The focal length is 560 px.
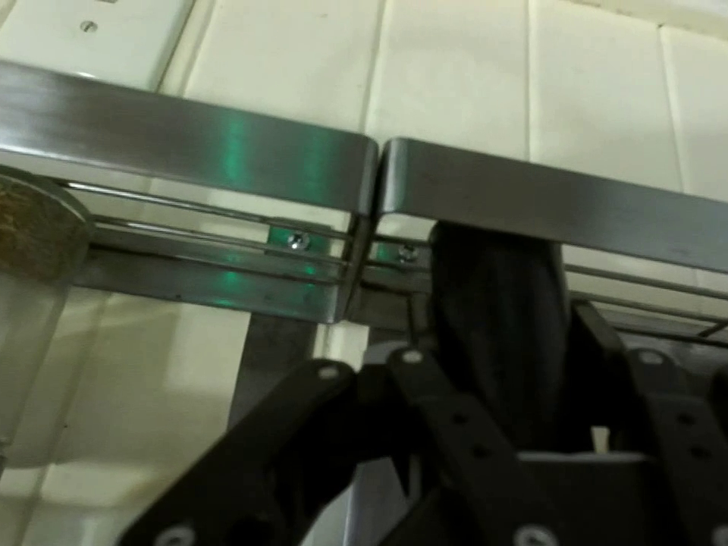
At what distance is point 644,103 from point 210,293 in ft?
0.809

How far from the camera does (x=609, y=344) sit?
13.3 cm

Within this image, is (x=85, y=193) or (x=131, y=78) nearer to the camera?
(x=85, y=193)

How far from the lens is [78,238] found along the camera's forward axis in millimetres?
182

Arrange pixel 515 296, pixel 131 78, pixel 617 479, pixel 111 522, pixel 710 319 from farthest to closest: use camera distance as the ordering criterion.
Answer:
pixel 131 78 → pixel 710 319 → pixel 111 522 → pixel 515 296 → pixel 617 479

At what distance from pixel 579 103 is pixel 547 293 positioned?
187 millimetres

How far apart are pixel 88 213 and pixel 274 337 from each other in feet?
0.244

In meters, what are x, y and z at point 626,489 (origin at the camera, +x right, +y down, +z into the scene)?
(0.042, 0.035, 0.087)

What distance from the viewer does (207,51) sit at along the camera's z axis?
0.265 meters

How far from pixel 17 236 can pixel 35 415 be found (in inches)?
2.50

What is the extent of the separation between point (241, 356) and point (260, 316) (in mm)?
17

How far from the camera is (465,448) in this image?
0.089m

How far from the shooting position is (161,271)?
21.2 cm

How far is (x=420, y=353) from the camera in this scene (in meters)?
0.128

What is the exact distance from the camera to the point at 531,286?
139mm

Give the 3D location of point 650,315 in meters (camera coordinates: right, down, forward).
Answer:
(0.121, 0.018, 0.229)

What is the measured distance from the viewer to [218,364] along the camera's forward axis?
0.668ft

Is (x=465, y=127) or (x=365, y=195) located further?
(x=465, y=127)

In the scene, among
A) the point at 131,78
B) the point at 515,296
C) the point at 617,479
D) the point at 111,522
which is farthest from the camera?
the point at 131,78

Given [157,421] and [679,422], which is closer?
[679,422]

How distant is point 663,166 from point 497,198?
0.180 m

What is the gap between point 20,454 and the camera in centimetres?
18.4

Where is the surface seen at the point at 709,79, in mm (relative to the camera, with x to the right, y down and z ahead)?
(199, -112, 311)
